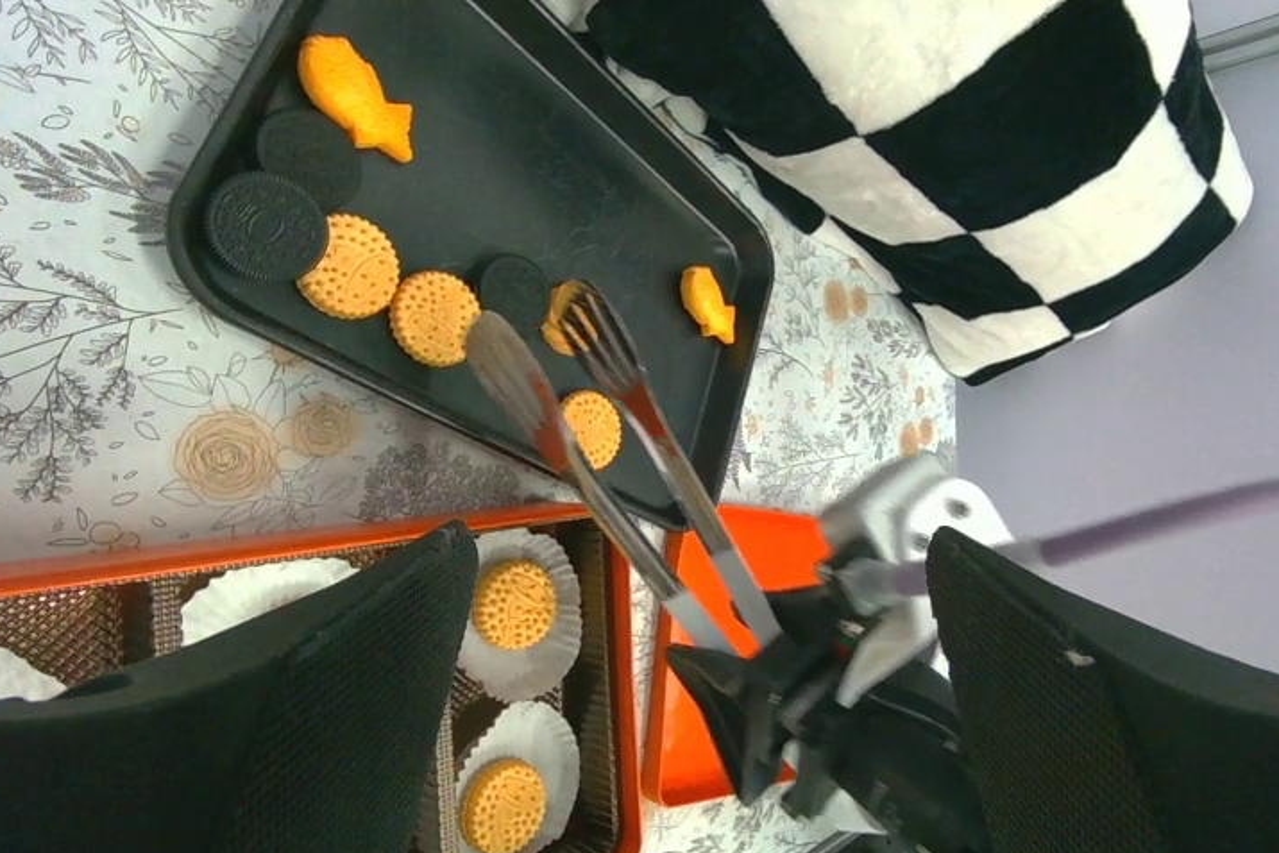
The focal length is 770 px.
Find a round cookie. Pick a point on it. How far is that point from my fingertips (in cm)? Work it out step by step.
Where the fingertips would meet: at (702, 534), depth: about 14.9 cm
Round cookie: at (349, 285), depth: about 35.4 cm
Forward = object depth - fingertip depth = 35.4 - 14.9 = 20.5 cm
Right of the fingertips: about -16.7 cm
Down from the fingertips: about -8.9 cm
Total distance = sqrt(forward^2 + right^2 + down^2) = sqrt(20.5^2 + (-16.7)^2 + (-8.9)^2) = 27.9 cm
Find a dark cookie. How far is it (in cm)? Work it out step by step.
Location: (265, 222)
Opposite edges: (243, 272), (289, 181)
Span in pixels = sqrt((289 - 243)^2 + (272 - 181)^2) = 102 px
Real span: about 4.3 cm
Distance = focal length * real span / span in pixels = 770 * 4.3 / 102 = 32.5 cm
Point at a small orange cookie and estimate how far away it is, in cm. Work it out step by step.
Location: (433, 312)
Opposite edges: (417, 360), (447, 273)
Span in pixels = sqrt((447 - 417)^2 + (360 - 273)^2) = 92 px
Real span: about 4.8 cm
Distance = focal length * real span / span in pixels = 770 * 4.8 / 92 = 40.2 cm
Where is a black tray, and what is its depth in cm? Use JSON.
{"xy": [550, 177], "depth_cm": 45.5}
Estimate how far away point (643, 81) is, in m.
0.483
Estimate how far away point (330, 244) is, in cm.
34.8
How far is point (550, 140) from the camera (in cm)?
45.5
